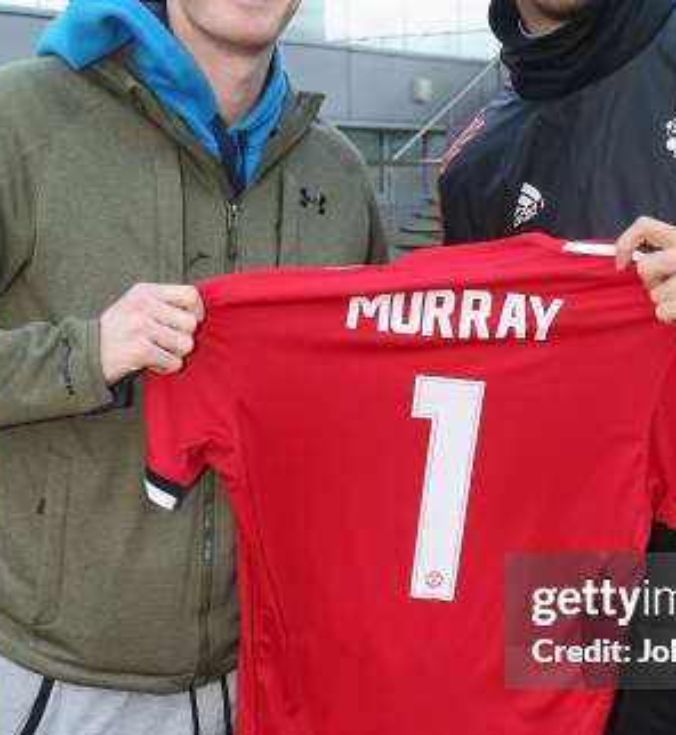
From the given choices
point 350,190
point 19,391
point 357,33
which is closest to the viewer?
point 19,391

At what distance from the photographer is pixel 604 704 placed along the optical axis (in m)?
2.42

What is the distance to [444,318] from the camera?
2.45 metres

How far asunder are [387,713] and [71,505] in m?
0.75

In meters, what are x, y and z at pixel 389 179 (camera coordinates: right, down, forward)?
(0.68, -2.47, 16.88)

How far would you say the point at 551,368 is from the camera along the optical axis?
244 centimetres

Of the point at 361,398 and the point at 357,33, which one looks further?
the point at 357,33

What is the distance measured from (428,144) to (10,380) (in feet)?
50.9

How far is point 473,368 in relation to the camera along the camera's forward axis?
246 cm

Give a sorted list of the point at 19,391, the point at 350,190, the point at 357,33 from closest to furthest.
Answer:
1. the point at 19,391
2. the point at 350,190
3. the point at 357,33

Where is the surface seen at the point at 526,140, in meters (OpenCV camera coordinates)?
(0.39, -0.47, 2.65)

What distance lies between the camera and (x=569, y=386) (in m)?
2.44

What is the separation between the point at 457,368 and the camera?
247 centimetres

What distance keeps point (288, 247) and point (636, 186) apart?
69 cm

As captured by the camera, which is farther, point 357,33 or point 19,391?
point 357,33

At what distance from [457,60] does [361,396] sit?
16157 millimetres

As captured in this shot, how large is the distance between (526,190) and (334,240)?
1.35ft

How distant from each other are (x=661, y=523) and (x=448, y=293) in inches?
24.8

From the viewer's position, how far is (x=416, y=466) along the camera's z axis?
8.27 feet

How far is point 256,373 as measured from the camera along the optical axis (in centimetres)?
248

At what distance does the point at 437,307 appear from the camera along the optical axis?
2448 mm

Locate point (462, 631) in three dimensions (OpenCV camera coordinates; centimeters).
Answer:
(25, 52, 253)

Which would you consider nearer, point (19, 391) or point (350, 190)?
point (19, 391)
